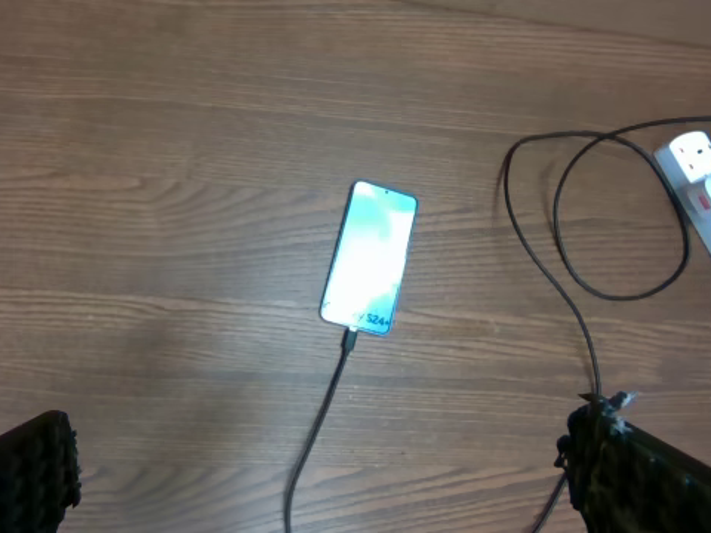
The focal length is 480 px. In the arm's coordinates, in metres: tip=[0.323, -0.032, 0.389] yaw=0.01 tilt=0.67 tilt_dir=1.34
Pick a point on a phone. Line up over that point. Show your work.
Phone: at (360, 295)
Spot straight below the gripper: (233, 375)
Offset right in the picture ≈ 0.129 m
Offset up in the picture ≈ 0.083 m
Picture right, in the arm's axes = (cos(yaw), sin(yaw)) = (cos(0.01), sin(0.01)) = (1.000, 0.010)
Picture up, in the arm's axes = (-sin(yaw), cos(yaw)) = (-0.010, 1.000)
Move = offset right × picture right + offset up × picture up = 0.129 × (1.000, 0.010) + 0.083 × (-0.010, 1.000) = (0.128, 0.084) m
New position = tip + move = (0.323, -0.032) + (0.128, 0.084) = (0.451, 0.052) m
Distance to move = √(0.128² + 0.084²) = 0.153 m
Lined up to begin with (within 0.02 m)? 0.153 ≥ 0.02, so no
